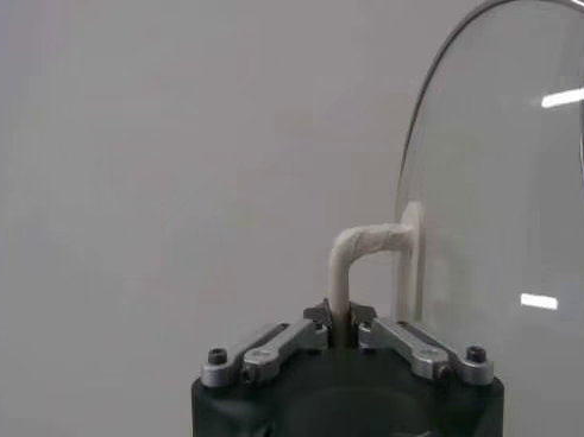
> depth of point (x=87, y=64)
Answer in cm. A rough figure will do.
61 cm
> how far away is point (x=316, y=260) from the camera in this shot
Answer in cm. A rough figure will do.
55 cm
> camera to point (x=375, y=78) distance pls
Answer in cm. A rough figure will do.
55 cm
